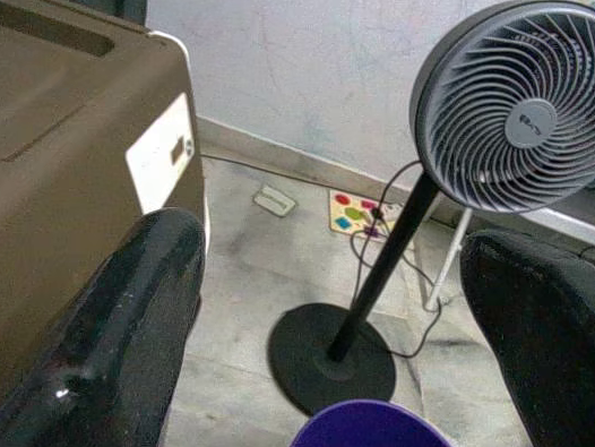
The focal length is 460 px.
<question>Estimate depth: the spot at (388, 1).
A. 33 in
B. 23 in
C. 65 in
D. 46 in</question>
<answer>D.</answer>
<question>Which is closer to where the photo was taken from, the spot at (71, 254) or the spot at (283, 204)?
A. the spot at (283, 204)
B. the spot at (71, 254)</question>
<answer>B.</answer>
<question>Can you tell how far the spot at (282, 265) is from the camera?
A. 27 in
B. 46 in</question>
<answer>B.</answer>
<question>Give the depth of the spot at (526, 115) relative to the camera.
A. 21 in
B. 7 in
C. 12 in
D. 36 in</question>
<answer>A.</answer>
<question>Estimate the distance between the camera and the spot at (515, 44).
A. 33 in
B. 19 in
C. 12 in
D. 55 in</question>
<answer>B.</answer>
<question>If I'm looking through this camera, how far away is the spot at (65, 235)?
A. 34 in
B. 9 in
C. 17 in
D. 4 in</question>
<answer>B.</answer>
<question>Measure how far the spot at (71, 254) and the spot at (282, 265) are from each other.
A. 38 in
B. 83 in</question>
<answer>A.</answer>
